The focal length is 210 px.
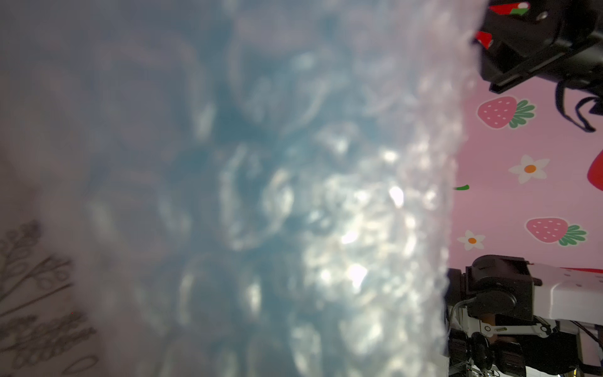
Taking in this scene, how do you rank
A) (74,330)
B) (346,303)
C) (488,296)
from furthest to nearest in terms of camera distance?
(488,296)
(346,303)
(74,330)

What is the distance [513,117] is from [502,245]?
1.074ft

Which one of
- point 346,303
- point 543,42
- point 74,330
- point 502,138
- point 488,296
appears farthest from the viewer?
point 502,138

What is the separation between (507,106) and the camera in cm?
47.5

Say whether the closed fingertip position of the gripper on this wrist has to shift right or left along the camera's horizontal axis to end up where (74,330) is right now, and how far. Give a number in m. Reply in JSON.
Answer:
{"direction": "left", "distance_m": 0.062}

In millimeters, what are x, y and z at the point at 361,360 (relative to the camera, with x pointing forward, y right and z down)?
(73, 23, 54)

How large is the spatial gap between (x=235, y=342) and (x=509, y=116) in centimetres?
68.3

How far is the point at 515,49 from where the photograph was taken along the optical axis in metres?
0.20

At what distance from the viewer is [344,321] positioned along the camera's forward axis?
149mm

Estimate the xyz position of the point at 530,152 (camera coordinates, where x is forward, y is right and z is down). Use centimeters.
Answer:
(48.7, 54.5, -8.9)

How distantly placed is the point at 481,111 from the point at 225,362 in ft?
2.21

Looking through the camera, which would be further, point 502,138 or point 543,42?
point 502,138

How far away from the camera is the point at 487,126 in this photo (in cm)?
50.4

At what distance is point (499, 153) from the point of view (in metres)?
0.51

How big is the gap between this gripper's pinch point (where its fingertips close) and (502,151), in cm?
66.6

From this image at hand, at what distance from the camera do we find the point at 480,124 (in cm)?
50.7

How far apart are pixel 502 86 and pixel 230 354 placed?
0.32m

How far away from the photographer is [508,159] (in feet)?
1.67

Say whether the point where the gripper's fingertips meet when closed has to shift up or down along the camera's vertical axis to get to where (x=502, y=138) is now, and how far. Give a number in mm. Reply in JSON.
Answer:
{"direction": "up", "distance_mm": 173}

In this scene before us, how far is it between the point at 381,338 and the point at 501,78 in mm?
260

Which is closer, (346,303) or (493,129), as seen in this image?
(346,303)

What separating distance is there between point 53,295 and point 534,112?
2.425ft

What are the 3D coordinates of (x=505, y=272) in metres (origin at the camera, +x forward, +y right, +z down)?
(0.329, 0.330, 0.115)

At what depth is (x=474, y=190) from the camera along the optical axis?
22.20 inches

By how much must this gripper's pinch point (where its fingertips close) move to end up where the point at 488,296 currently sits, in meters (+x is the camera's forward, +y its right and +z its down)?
(0.250, 0.318, 0.107)

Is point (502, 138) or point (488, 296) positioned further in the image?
point (502, 138)

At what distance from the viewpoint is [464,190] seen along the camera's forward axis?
1.879 feet
